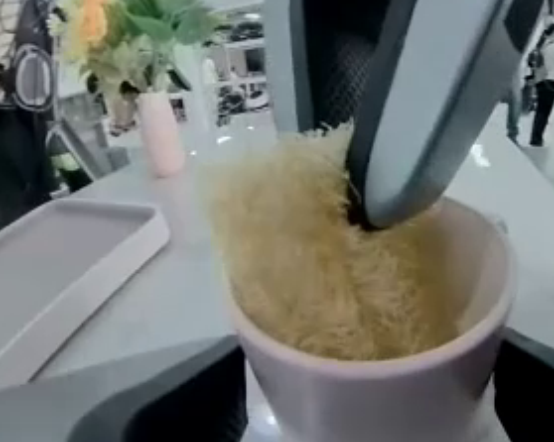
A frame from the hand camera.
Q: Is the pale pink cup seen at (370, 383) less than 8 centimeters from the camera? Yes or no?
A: Yes
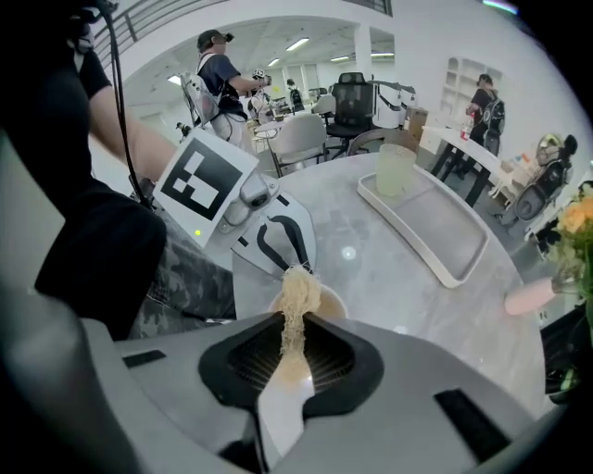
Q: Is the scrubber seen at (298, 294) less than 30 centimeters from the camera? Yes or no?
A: Yes
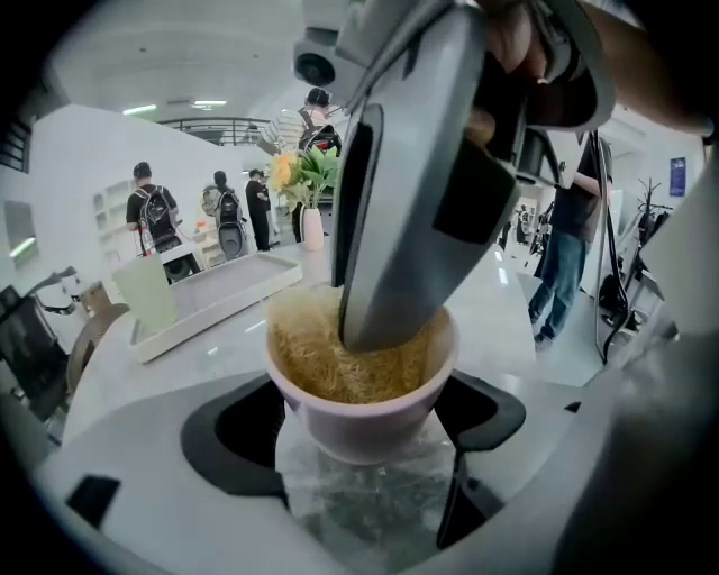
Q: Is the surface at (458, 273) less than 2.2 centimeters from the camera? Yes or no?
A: No
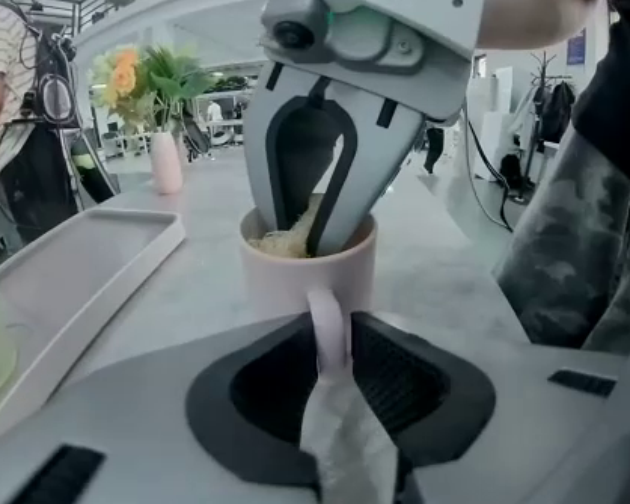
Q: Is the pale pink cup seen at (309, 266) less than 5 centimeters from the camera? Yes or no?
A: No
